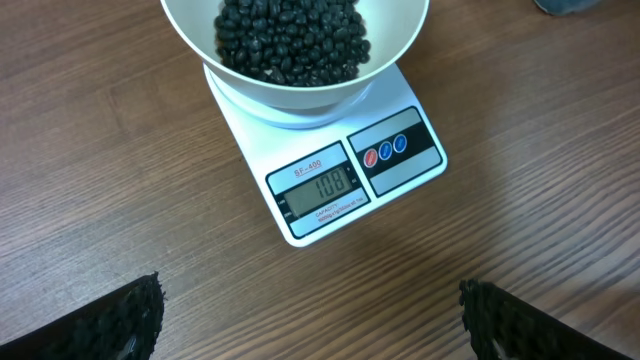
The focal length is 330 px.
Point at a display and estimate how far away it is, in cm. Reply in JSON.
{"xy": [330, 185], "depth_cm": 25.5}
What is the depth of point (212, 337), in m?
0.24
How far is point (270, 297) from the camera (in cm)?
25.0
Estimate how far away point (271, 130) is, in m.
0.25
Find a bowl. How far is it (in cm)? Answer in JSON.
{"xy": [394, 16], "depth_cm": 23.6}
